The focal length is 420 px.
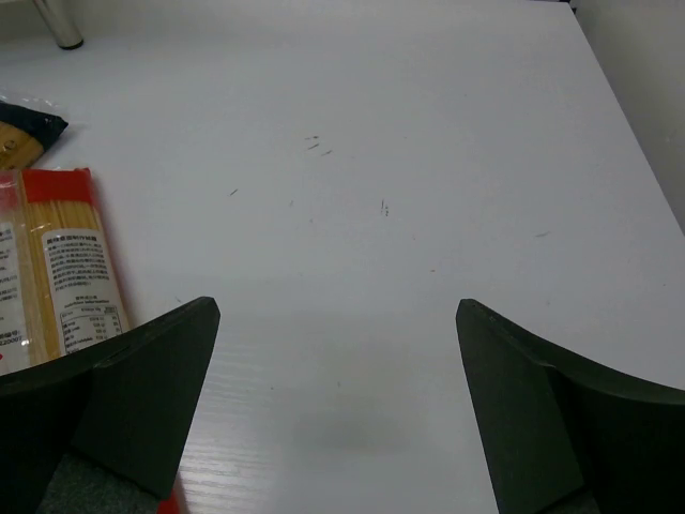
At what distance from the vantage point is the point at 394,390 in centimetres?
24.0

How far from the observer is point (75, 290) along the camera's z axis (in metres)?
0.234

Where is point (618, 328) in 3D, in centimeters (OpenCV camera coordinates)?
(17.1, 4.8, 26.7)

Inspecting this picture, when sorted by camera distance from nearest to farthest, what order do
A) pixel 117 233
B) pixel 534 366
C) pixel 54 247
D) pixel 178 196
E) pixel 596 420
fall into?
pixel 596 420, pixel 534 366, pixel 54 247, pixel 117 233, pixel 178 196

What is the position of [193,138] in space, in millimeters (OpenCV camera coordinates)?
(-133, -97, 351)

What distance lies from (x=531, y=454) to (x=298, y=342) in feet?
0.591

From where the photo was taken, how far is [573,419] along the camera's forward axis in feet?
0.236

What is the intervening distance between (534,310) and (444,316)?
6.0cm

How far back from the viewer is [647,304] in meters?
0.277

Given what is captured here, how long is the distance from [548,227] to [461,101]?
0.504 ft

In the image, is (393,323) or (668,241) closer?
(393,323)

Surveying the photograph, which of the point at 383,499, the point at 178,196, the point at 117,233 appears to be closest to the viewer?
the point at 383,499

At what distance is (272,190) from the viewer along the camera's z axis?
322 millimetres

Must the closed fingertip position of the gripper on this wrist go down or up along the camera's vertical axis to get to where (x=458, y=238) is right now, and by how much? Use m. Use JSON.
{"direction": "up", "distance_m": 0.030}

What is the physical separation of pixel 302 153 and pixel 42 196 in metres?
0.183

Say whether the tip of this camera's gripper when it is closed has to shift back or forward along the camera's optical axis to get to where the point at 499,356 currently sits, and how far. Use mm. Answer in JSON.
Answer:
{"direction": "back", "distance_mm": 42}

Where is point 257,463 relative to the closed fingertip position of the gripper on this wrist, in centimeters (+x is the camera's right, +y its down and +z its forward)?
(-4.3, 8.9, 6.7)

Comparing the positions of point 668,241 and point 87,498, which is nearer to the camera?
point 87,498

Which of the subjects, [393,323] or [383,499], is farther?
[393,323]

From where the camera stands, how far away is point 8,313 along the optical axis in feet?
0.727

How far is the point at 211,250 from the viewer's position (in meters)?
0.290

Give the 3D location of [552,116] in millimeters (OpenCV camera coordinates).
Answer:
(185, -127, 385)

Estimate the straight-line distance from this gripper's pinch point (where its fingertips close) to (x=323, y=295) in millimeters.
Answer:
124

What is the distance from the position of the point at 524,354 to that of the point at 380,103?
0.334 metres

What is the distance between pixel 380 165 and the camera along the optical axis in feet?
1.117

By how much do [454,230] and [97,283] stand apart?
0.233m

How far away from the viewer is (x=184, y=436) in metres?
0.122
